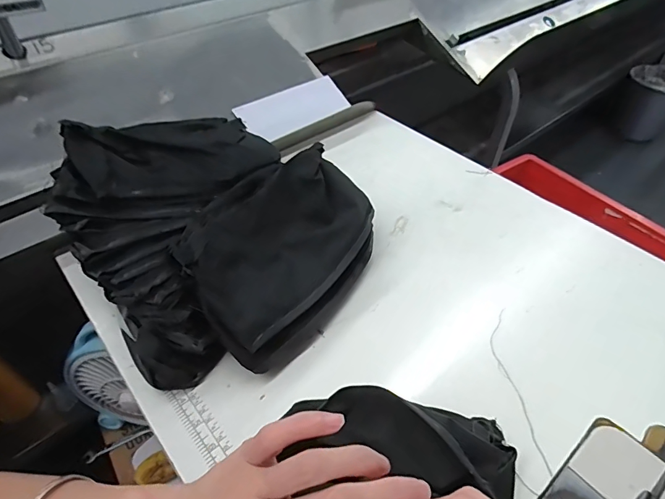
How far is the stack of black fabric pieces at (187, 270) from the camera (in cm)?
45.7
